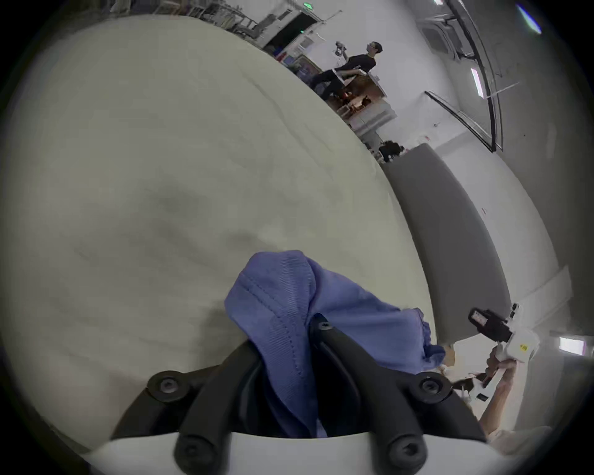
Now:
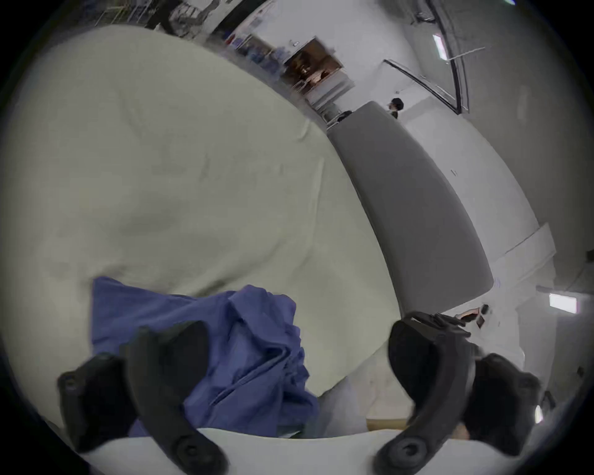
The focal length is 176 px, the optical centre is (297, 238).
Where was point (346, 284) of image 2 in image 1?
[414, 302]
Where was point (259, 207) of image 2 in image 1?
[379, 235]
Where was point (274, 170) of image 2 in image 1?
[376, 205]
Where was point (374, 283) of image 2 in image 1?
[424, 306]
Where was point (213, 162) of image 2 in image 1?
[353, 194]
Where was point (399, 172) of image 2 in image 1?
[447, 213]
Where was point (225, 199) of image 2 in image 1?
[367, 227]
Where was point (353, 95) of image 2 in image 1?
[395, 126]
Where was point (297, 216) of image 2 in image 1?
[392, 246]
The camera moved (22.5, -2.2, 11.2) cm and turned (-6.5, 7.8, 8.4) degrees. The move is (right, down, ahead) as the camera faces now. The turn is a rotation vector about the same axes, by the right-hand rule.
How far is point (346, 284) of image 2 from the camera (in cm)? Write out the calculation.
In image 1: (414, 302)
Lens distortion: too large to triangulate
Depth by eye ≈ 46.7 cm
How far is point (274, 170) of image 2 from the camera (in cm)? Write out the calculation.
In image 1: (376, 205)
Lens distortion: too large to triangulate
Depth by eye ≈ 44.6 cm
